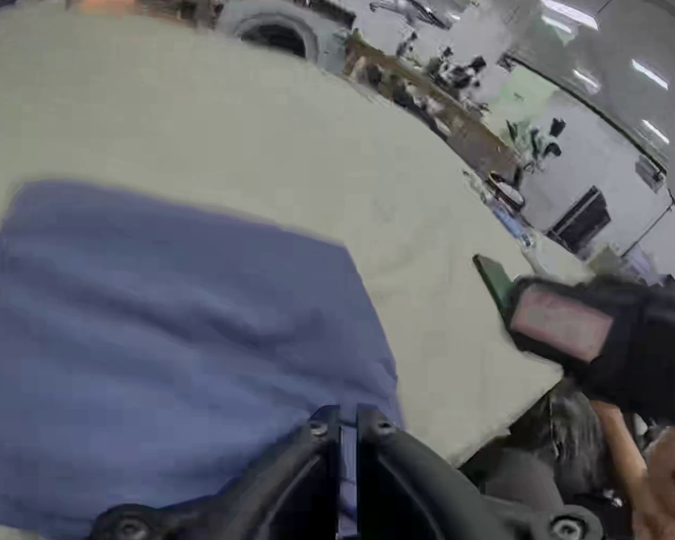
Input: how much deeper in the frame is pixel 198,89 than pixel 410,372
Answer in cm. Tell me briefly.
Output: Along the optical axis, pixel 198,89 is offset behind pixel 410,372 by 19.1 centimeters.
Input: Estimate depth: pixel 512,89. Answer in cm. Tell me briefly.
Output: The range from the camera to pixel 512,89 is 402.8 centimeters.
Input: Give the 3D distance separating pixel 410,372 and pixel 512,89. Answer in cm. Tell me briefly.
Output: The distance separating pixel 410,372 and pixel 512,89 is roughly 576.7 centimeters.
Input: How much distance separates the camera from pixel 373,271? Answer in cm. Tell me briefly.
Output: Measured from the camera, pixel 373,271 is 29.8 centimeters away.
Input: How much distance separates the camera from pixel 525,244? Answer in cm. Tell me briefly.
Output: In camera coordinates, pixel 525,244 has a depth of 72.9 centimeters.
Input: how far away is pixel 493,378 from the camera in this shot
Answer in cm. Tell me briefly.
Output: Measured from the camera, pixel 493,378 is 28.4 centimeters away.
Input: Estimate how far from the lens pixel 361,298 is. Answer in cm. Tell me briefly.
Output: From where the picture was taken, pixel 361,298 is about 24.8 centimeters away.
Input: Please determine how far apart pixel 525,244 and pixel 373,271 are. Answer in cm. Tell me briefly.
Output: Pixel 373,271 lies at a distance from pixel 525,244 of about 65.0 centimeters.
